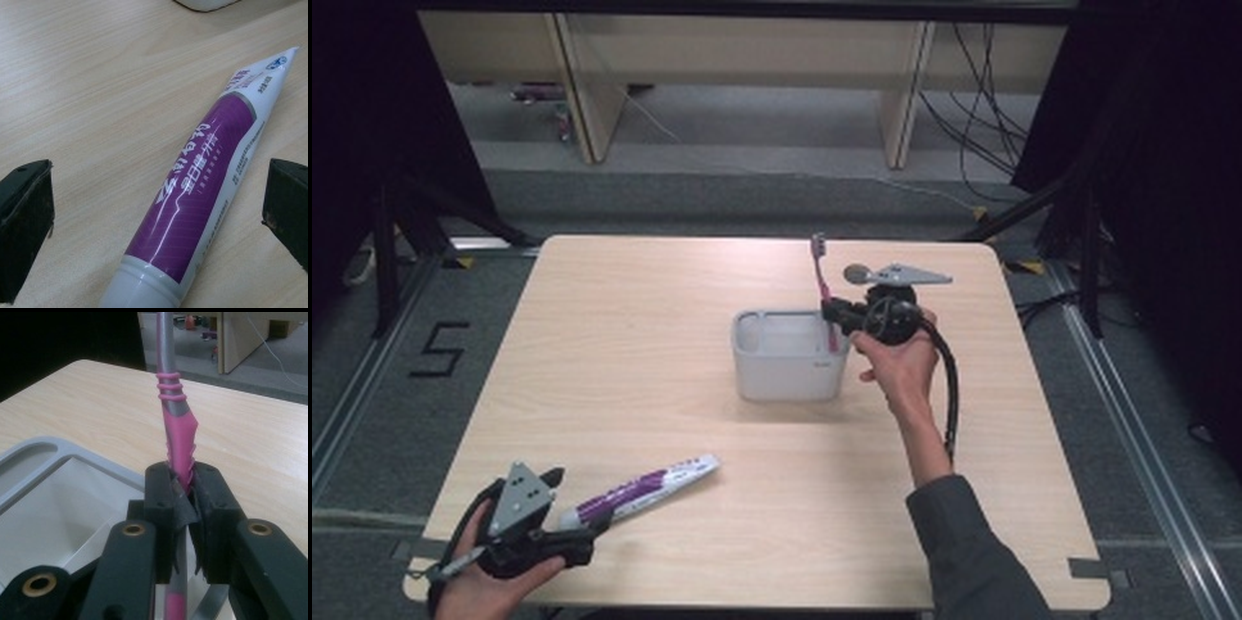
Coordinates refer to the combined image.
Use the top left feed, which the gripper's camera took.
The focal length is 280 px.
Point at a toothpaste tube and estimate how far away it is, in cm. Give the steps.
Pixel: (206, 173)
Edge pixels: (173, 164), (234, 196)
Size in pixels = √((234 - 173)² + (196 - 164)²) = 69 px
Physical size ≈ 3.3 cm
Distance from the camera = focal length · physical size / size in pixels = 280 · 3.3 / 69 = 13.4 cm
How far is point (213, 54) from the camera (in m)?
0.233
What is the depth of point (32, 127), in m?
0.187
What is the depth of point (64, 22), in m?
0.279
